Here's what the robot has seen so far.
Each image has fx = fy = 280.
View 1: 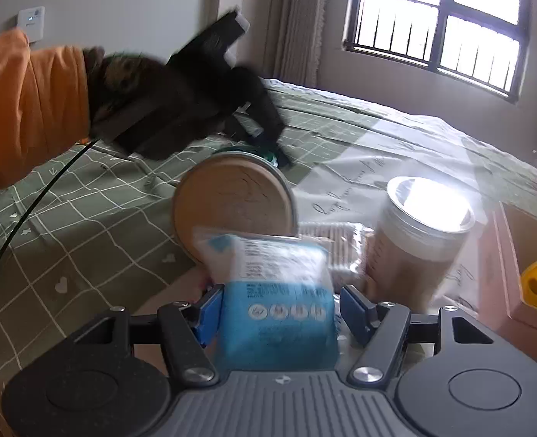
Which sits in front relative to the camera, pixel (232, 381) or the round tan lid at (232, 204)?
pixel (232, 381)

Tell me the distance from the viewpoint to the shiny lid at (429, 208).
around 190 mm

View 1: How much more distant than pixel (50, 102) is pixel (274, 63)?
around 1981 mm

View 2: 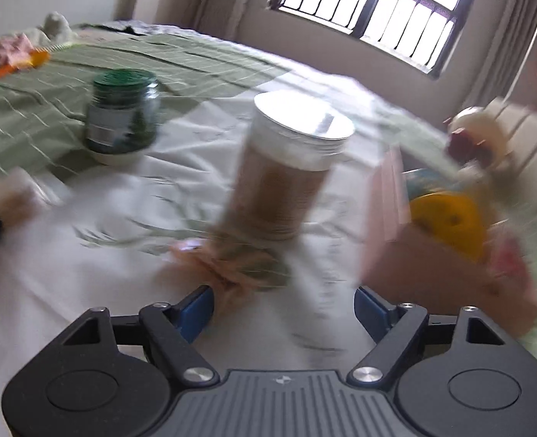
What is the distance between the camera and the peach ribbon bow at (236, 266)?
around 200 mm

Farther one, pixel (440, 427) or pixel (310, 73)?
pixel (310, 73)

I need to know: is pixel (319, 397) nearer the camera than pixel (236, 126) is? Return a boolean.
true

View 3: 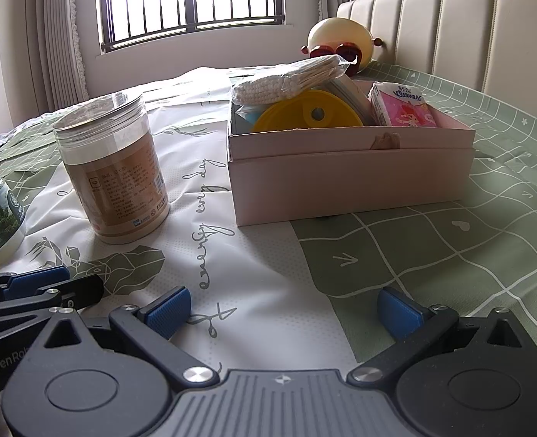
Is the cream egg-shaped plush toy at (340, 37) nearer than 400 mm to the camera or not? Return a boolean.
false

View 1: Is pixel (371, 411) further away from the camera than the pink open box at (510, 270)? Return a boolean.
false

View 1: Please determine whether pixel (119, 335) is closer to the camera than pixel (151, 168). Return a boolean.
true

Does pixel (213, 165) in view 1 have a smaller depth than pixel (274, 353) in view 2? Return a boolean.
false

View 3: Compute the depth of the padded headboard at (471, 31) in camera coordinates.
around 430 mm

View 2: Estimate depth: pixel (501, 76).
around 1289 mm

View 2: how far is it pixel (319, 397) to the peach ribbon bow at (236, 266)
around 154 mm

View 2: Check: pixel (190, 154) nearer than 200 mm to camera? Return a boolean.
false

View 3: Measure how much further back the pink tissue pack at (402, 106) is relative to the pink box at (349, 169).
around 54 mm

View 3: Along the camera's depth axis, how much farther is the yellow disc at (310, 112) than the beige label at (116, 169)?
around 61 mm

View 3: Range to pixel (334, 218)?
around 205 mm

